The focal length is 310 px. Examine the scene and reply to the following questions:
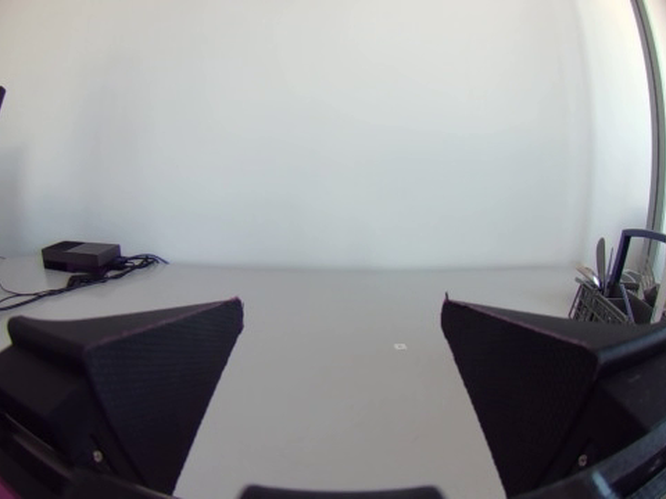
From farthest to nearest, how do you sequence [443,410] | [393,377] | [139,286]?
1. [139,286]
2. [393,377]
3. [443,410]

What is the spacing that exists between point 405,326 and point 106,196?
33.88 inches

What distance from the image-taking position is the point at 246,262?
2.658 feet

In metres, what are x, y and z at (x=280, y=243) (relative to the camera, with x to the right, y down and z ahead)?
(-0.134, -0.015, 0.803)

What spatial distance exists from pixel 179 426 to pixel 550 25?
1277 mm

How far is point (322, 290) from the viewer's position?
2.226 ft

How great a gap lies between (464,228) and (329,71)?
1.830 feet

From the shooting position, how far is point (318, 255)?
818 mm

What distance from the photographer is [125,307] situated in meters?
0.506

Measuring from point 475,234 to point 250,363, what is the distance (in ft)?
2.308

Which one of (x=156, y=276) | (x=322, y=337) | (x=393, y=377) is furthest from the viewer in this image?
(x=156, y=276)

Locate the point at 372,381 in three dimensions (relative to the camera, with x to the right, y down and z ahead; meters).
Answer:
(0.049, 0.169, 0.373)

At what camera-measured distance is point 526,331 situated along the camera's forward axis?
2.59 inches

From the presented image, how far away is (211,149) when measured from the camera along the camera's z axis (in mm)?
733

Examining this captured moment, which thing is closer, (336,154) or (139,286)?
(139,286)

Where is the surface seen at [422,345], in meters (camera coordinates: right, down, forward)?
(0.137, 0.150, 0.457)

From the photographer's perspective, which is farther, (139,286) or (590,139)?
(590,139)

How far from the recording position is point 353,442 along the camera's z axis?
0.887ft

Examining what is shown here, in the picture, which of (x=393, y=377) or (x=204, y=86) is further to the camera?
(x=204, y=86)

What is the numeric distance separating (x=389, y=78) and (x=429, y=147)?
21.2cm

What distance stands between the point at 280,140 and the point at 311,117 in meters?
0.096

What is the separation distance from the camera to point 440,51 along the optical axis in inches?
27.58

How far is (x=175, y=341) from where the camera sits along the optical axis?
0.235 feet
